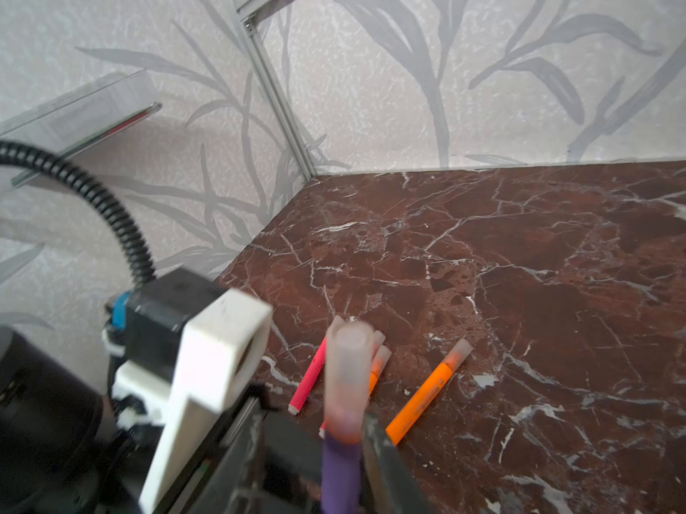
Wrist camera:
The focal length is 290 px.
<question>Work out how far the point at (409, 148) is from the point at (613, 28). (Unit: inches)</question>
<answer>About 12.6 inches apart.</answer>
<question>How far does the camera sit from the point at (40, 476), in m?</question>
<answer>Approximately 0.111 meters.</answer>
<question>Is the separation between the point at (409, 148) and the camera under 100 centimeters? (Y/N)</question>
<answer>Y</answer>
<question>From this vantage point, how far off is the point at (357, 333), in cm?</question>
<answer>Approximately 8.8 centimeters.</answer>
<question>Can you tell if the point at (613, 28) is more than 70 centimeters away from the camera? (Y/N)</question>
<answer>N</answer>
